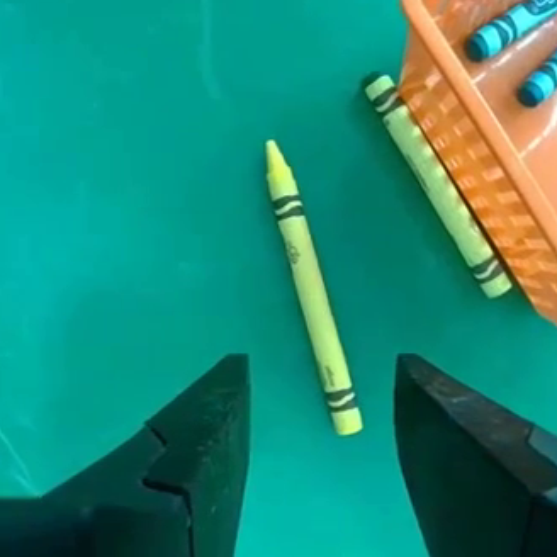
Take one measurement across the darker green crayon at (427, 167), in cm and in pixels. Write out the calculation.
Actual size ≈ 7.7 cm
Edges: (374, 78), (502, 294)
Size in the image = √((502 - 374)² + (294 - 78)²) = 251 px
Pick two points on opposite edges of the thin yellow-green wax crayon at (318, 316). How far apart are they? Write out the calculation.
Actual size ≈ 9.2 cm
Edges: (269, 142), (351, 434)
Size in the image = √((351 - 269)² + (434 - 142)²) = 303 px
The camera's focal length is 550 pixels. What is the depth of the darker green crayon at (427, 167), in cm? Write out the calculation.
Distance from the camera = focal length · actual size / size in the image = 550 · 7.7 / 251 = 16.9 cm
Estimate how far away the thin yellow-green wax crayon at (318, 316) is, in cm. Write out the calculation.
Distance from the camera = focal length · actual size / size in the image = 550 · 9.2 / 303 = 16.7 cm
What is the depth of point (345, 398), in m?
0.17
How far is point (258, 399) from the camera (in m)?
0.17
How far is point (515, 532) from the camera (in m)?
0.07
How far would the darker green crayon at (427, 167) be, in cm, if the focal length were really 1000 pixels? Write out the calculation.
Distance from the camera = focal length · actual size / size in the image = 1000 · 7.7 / 251 = 30.7 cm
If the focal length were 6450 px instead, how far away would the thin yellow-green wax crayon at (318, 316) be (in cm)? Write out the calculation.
Distance from the camera = focal length · actual size / size in the image = 6450 · 9.2 / 303 = 195.8 cm
